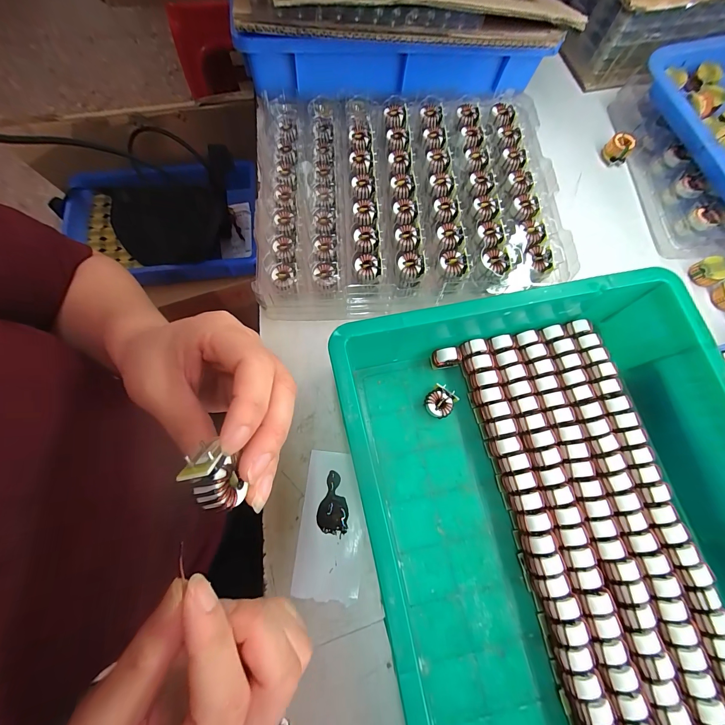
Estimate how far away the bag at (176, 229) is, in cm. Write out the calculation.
Opposite edges: (110, 222), (228, 222)
Actual span ≈ 24.4 cm
Span in the image = 228 − 110 = 118 px
Focal length ≈ 320 px
Depth = focal length × actual span ÷ span in the image = 320 × 24.4 ÷ 118 = 66.2 cm
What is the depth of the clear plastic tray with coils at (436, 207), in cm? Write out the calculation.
Opposite edges: (255, 239), (573, 239)
Actual span ≈ 33.5 cm
Span in the image = 573 − 255 = 318 px
Depth = focal length × actual span ÷ span in the image = 320 × 33.5 ÷ 318 = 33.7 cm
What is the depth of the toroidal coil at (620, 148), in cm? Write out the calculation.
Opposite edges: (629, 133), (607, 165)
Actual span ≈ 4.7 cm
Span in the image = √((629 − 607)² + (165 − 133)²) = 39 px
Depth = focal length × actual span ÷ span in the image = 320 × 4.7 ÷ 39 = 38.6 cm
